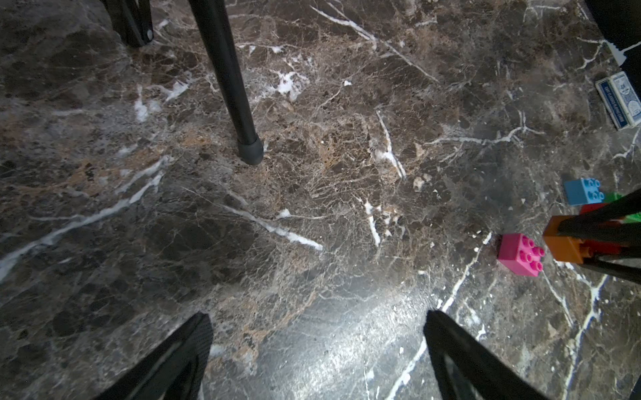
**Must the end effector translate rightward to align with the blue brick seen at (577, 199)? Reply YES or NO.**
YES

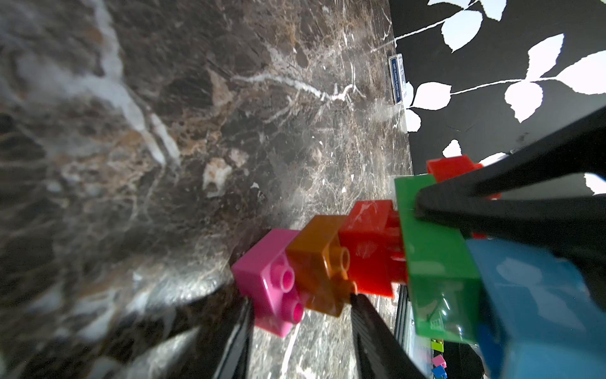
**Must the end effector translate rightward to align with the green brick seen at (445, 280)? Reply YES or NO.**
YES

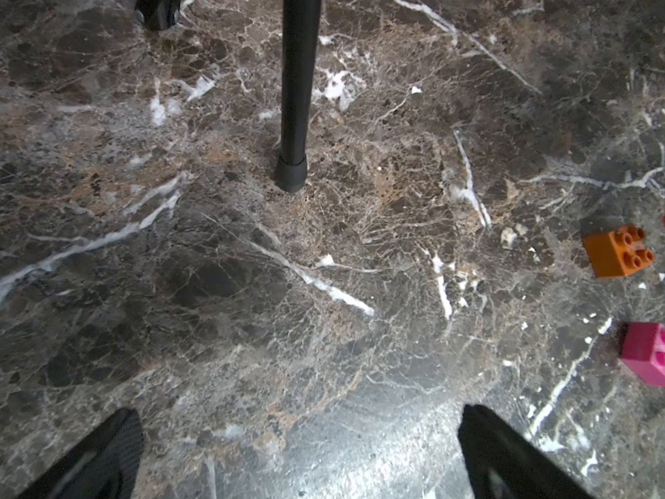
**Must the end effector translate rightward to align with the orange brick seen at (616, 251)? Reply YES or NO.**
YES

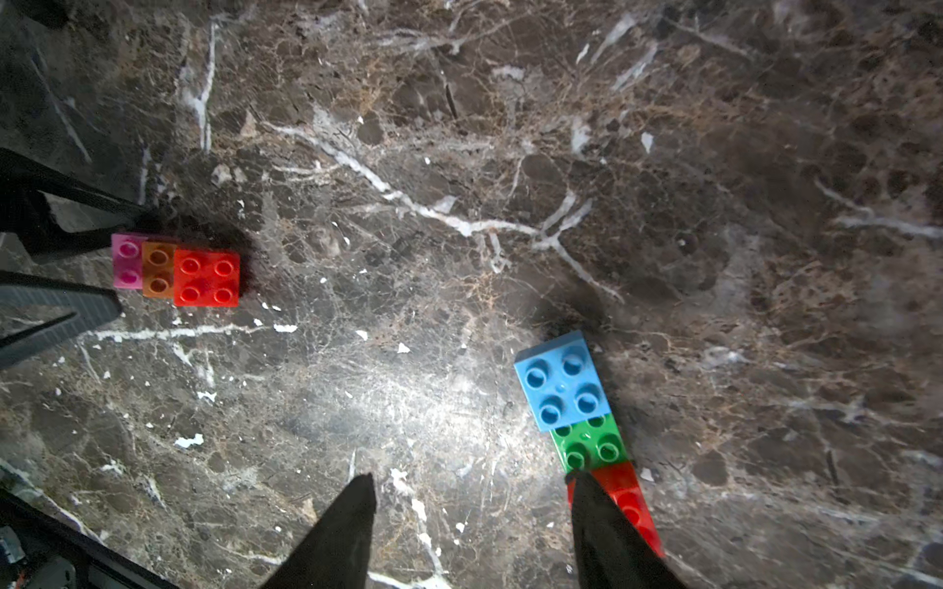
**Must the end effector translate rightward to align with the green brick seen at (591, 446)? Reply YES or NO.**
YES

